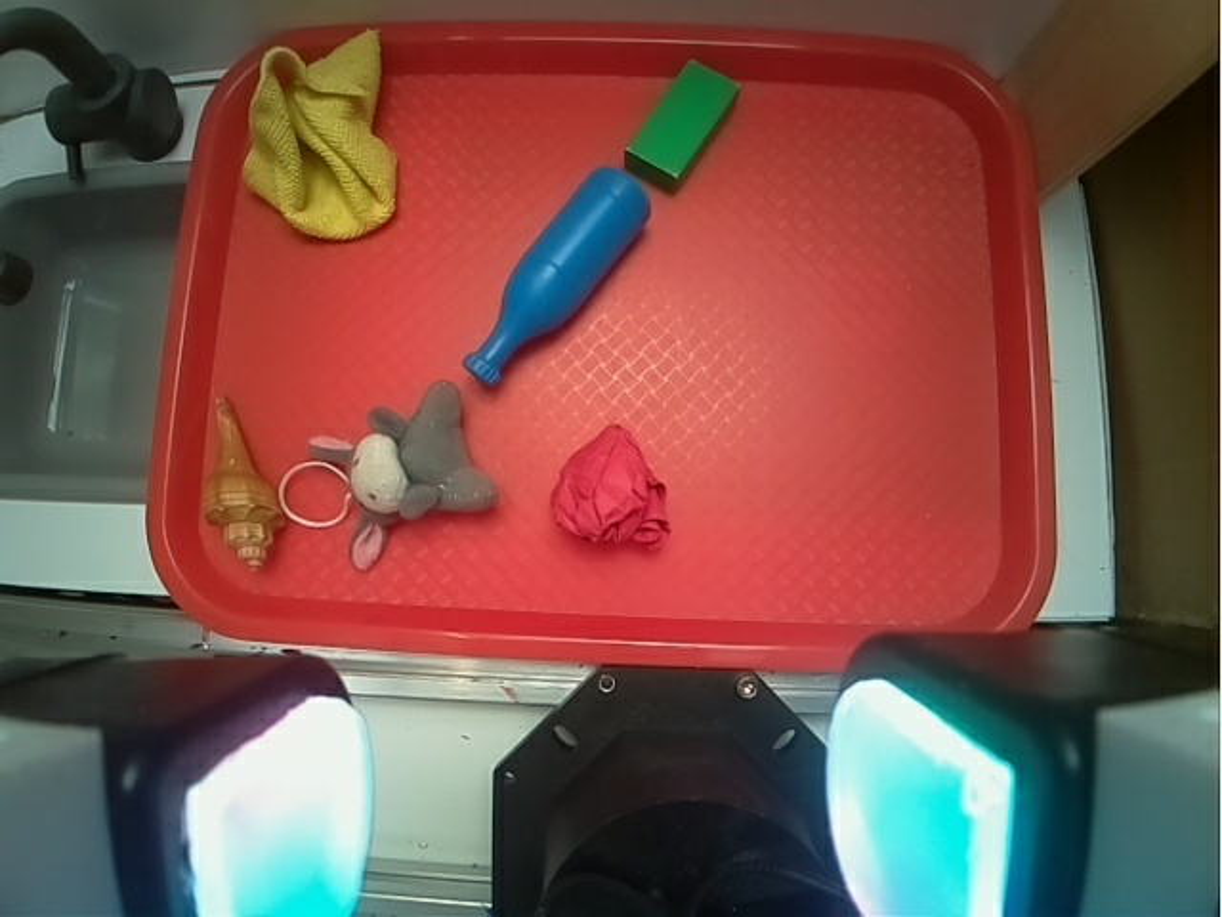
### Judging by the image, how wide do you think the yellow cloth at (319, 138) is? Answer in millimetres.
59 mm

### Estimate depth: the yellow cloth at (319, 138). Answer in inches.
11.1 in

